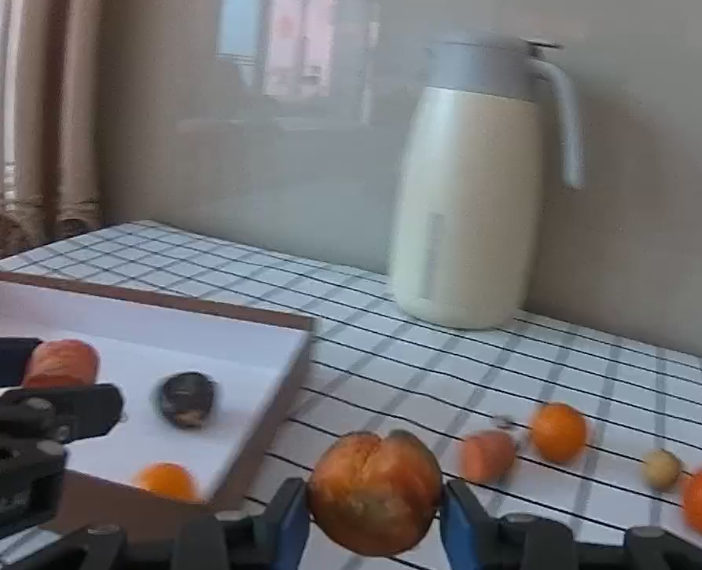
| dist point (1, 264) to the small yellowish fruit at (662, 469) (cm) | 69.6 |
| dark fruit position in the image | (190, 400) |
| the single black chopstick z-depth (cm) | Single black chopstick not visible |
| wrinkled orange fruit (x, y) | (376, 494) |
